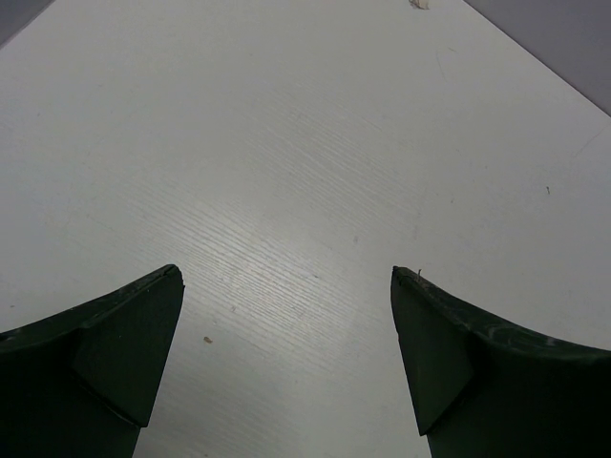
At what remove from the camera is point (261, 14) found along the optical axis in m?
0.36

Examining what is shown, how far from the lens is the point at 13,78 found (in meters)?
0.28

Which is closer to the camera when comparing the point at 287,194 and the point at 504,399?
the point at 504,399

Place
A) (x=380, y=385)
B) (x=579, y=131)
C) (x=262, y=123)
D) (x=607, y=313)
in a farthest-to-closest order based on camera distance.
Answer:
(x=579, y=131) > (x=607, y=313) > (x=262, y=123) > (x=380, y=385)

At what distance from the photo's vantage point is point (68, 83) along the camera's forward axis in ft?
0.97

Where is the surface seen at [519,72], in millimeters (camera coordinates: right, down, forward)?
(274, -199, 459)

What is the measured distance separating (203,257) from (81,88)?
0.550 feet

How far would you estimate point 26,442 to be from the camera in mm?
68

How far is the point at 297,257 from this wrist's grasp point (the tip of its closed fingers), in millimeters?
170

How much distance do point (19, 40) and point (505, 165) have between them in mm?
474

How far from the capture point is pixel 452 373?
3.51 inches

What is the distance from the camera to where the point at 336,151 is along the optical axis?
0.35m

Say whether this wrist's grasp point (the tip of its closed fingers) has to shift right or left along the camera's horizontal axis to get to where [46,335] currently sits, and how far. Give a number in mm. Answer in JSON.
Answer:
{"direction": "left", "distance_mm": 47}

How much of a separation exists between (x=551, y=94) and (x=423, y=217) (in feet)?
0.89

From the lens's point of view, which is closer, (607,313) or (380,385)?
(380,385)

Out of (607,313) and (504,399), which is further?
(607,313)

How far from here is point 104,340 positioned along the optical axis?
90 millimetres

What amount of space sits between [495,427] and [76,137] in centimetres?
32.1

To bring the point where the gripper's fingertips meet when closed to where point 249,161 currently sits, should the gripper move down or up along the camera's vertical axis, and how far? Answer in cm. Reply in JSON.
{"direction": "up", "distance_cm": 7.8}

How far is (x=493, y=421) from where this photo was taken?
0.236 ft

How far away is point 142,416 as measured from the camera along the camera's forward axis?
11.2 centimetres

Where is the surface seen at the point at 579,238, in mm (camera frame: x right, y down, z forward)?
(322, 6, 426)

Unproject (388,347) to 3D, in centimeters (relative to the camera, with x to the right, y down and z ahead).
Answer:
(7.8, 10.0, 32.4)

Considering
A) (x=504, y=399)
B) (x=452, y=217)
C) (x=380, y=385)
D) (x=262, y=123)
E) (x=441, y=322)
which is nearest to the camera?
(x=504, y=399)

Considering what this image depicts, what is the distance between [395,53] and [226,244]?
0.28 m

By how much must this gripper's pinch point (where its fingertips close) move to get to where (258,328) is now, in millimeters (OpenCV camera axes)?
(-26, 59, 146)

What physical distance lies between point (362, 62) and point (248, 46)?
0.391 ft
